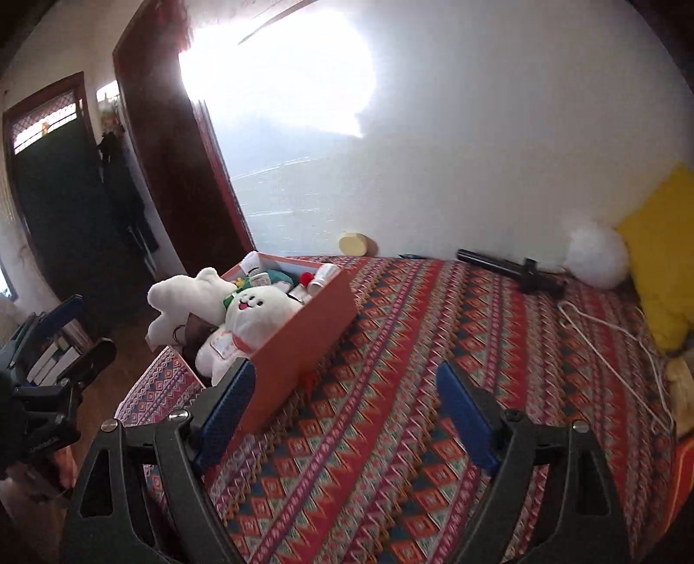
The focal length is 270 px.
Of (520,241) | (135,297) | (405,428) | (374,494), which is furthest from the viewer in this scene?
(135,297)

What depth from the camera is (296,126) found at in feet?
2.215

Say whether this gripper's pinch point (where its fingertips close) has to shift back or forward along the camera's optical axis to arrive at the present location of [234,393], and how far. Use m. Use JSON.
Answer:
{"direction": "back", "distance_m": 0.035}

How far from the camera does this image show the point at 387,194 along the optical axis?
0.682 metres

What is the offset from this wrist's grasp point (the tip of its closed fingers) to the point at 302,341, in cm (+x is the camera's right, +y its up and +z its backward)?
(-6.7, -5.4, -30.2)

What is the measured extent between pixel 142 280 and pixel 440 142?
242.9 cm

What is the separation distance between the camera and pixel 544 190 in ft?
1.493

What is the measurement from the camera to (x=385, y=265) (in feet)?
2.261

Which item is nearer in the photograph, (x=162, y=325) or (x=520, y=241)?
(x=162, y=325)

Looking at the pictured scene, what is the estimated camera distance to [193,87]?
0.706 m

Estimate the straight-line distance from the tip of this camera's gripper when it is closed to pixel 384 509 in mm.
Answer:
263

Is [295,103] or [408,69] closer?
[408,69]

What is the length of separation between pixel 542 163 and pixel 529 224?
158mm

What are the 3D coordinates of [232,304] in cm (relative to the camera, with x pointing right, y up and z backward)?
(-18.6, -3.1, -42.8)

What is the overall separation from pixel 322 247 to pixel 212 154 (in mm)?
599

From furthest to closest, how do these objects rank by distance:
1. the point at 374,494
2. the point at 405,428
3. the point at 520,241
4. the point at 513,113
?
the point at 520,241 > the point at 513,113 > the point at 405,428 > the point at 374,494

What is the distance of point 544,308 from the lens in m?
0.422

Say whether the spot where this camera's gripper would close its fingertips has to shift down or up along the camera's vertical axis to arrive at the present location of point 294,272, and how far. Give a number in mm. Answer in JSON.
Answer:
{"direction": "up", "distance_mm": 68}

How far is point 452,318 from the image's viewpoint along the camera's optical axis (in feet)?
1.564

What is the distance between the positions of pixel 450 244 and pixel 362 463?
0.579 m

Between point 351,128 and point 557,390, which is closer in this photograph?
point 557,390

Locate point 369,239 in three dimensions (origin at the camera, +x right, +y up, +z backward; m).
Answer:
(0.083, 0.144, -0.801)

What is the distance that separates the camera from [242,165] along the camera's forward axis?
863 mm

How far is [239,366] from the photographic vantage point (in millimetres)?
108

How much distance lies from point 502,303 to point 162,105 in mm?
1984

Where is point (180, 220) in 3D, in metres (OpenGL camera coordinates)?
(-1.083, 0.445, -1.511)

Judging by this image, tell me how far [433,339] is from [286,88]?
2.490ft
